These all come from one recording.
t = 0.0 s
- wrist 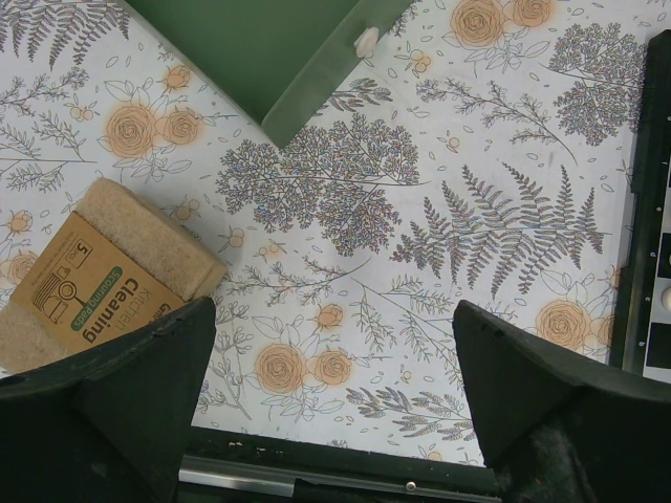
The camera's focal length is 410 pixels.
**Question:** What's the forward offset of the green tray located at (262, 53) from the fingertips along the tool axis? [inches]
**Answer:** 9.4

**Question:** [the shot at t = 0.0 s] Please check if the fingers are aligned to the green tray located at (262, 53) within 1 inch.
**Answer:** no

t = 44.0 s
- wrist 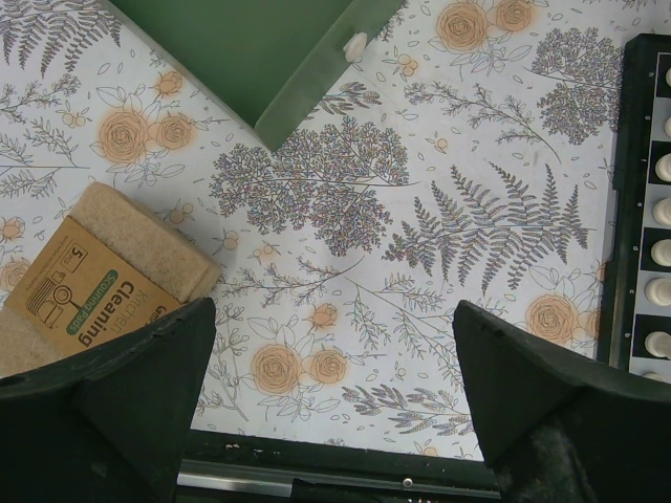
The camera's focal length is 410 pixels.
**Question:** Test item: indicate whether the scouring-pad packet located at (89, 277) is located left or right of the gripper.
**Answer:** left

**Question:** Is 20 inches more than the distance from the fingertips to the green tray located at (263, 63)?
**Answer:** yes

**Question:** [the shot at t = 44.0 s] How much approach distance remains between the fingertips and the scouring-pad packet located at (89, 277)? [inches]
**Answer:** 3.1

